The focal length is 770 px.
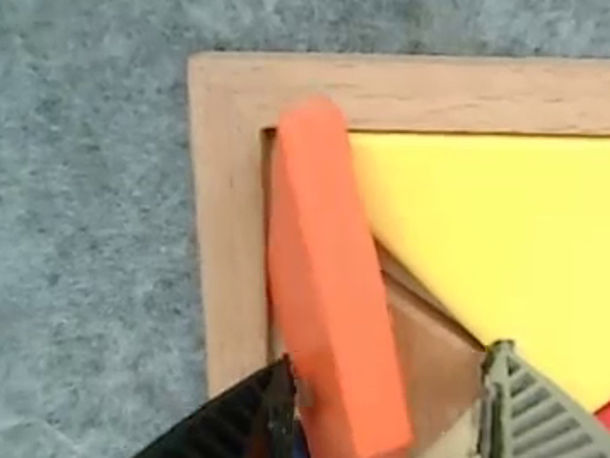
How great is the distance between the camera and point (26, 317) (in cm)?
13.4

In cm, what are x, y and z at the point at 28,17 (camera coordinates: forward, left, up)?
(11.7, 4.0, 3.1)

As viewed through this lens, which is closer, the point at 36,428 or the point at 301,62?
the point at 301,62

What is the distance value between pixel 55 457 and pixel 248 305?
5.3 cm

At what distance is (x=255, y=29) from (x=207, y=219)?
0.095 ft

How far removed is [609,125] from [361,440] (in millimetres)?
57

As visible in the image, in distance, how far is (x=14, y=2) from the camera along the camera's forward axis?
0.116m

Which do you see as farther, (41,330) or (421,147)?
(41,330)

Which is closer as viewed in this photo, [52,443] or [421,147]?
[421,147]

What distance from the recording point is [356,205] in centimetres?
10.2

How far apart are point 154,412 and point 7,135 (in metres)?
0.054

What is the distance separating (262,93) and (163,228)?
0.031 m

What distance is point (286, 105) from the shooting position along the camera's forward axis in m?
0.110

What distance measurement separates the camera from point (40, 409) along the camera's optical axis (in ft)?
0.462

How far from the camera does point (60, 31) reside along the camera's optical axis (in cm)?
11.7

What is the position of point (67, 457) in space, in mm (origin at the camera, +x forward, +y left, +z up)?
(144, 44, -43)

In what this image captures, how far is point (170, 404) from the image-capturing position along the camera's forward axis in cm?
13.9

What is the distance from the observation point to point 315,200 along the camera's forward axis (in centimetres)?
10.2

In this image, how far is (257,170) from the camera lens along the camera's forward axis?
11.4 centimetres

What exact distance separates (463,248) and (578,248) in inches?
0.68

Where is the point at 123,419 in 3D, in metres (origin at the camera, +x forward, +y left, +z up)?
(0.141, 0.033, -0.035)
